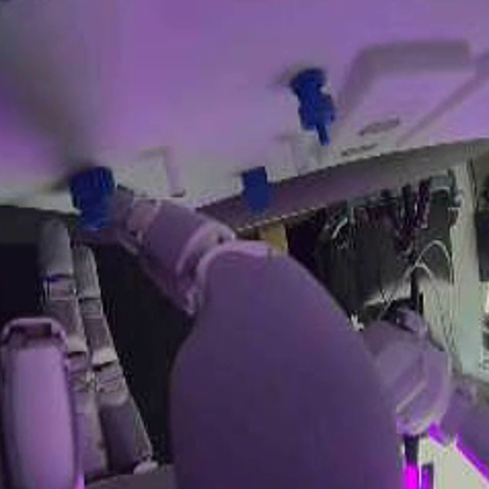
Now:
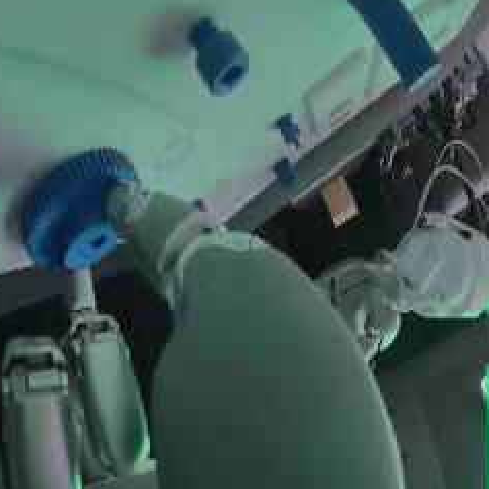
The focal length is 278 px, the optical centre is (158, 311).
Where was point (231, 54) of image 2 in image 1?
moved
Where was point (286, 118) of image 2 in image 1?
[318, 76]
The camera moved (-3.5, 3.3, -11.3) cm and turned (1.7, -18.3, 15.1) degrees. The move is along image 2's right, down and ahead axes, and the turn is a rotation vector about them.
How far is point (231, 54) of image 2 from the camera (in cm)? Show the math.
Same point in image 1: it moved, so can't triangulate
Depth by eye ≈ 5.7 cm
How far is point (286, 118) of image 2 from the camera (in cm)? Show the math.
Same point in image 1: (318, 76)
Lens distortion: too large to triangulate
Depth by eye ≈ 17.1 cm
